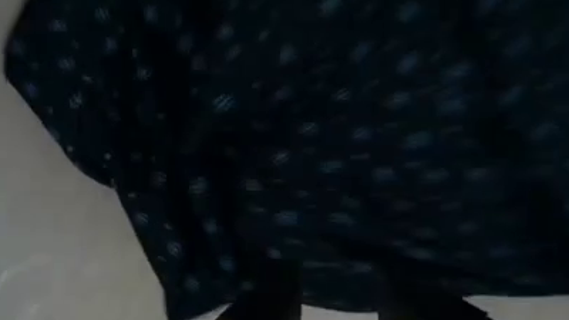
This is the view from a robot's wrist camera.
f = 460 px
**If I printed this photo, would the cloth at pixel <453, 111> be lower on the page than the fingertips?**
no

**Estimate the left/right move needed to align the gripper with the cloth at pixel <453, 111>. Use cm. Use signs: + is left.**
-4.9

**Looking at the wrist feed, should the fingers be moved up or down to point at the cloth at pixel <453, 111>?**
up

